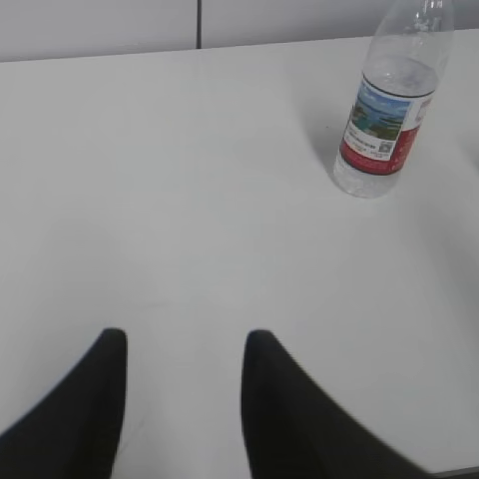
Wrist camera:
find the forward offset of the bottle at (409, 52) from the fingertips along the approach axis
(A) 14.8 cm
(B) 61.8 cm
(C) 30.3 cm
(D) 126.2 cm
(C) 30.3 cm
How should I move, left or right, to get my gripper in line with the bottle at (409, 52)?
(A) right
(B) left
(A) right
